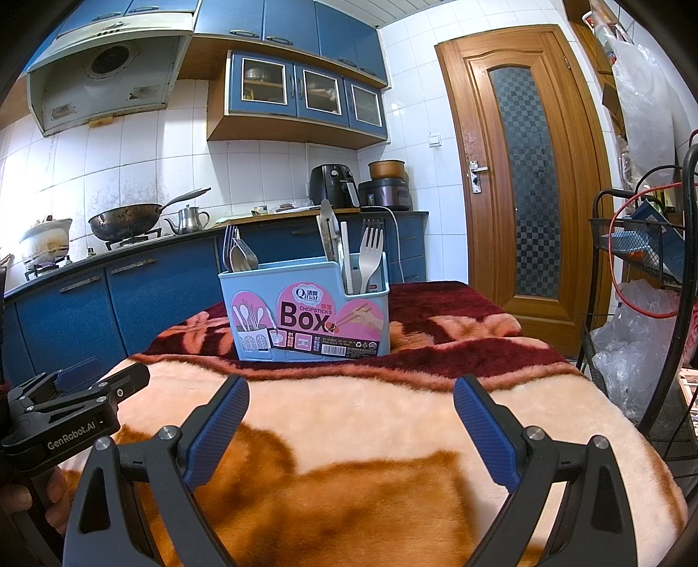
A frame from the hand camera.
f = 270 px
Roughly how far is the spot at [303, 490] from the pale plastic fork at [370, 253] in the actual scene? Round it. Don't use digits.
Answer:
Ten inches.
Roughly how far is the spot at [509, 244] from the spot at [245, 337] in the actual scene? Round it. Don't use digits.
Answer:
Fifty-three inches.
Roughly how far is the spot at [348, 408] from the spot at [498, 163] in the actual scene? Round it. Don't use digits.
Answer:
Fifty-five inches.
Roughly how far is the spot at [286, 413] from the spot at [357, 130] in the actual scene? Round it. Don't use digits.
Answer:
Sixty-three inches.
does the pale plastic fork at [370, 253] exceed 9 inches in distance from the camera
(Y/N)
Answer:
Y.
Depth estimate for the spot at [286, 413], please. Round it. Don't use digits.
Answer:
Eight inches.
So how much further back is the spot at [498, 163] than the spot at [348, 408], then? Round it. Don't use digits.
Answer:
Thirty-four inches.
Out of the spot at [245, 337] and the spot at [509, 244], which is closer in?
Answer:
The spot at [245, 337].
